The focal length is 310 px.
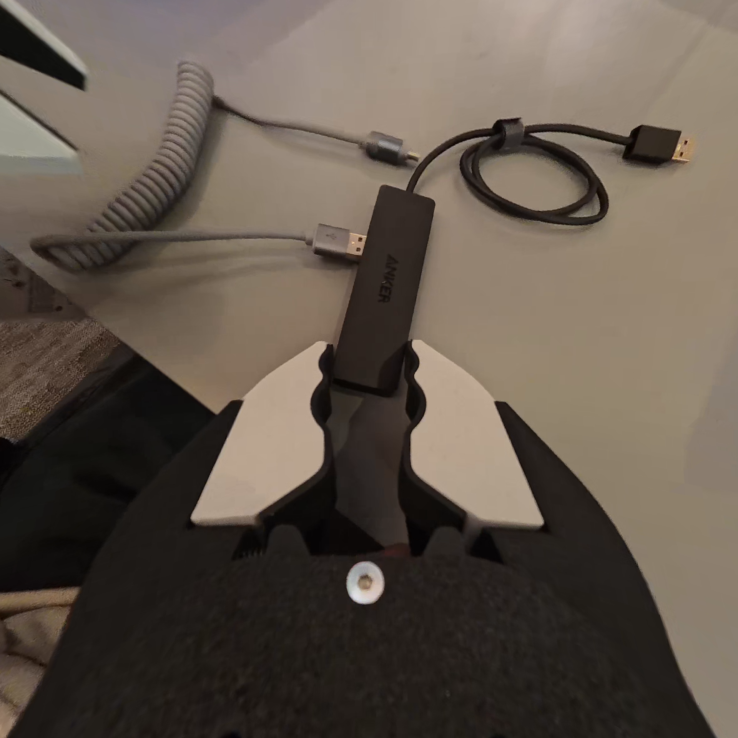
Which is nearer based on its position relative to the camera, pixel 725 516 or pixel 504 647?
pixel 504 647

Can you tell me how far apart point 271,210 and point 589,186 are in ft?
0.609

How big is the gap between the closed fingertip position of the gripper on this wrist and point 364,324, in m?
0.011

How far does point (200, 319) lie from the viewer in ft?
0.498

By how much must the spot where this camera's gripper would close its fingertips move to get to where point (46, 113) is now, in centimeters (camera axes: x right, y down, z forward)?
(-18.6, -13.8, 3.6)

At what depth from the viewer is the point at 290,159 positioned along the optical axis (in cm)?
17.9

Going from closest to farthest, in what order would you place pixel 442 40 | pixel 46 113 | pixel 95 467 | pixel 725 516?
1. pixel 725 516
2. pixel 46 113
3. pixel 442 40
4. pixel 95 467

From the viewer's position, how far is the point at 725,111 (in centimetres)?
20.5

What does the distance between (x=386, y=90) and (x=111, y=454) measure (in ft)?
1.147

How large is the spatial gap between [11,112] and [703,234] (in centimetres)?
30.4

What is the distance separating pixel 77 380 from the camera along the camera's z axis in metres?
0.868

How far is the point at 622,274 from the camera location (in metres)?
0.169

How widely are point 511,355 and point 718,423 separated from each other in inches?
4.08

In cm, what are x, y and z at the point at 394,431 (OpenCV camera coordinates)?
(1.2, 2.9, 14.2)

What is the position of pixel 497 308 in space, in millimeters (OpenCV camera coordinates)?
(67, -31, 161)

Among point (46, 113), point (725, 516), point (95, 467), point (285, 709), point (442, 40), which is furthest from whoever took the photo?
point (95, 467)

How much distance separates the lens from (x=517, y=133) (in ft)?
0.574

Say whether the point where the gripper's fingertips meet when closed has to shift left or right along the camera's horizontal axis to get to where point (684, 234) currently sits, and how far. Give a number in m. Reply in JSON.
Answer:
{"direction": "right", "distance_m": 0.182}

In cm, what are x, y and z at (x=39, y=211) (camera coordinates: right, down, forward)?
(-17.3, -8.3, 16.3)

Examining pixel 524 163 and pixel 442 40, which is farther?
pixel 442 40

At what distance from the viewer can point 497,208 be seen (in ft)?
0.581

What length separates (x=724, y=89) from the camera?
210mm

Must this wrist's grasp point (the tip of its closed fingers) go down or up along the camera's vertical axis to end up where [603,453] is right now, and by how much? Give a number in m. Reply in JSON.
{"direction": "down", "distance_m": 0.049}

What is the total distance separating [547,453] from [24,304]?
2.269 feet

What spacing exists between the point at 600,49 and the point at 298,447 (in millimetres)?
332

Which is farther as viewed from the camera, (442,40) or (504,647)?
(442,40)

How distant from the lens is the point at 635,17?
226 millimetres
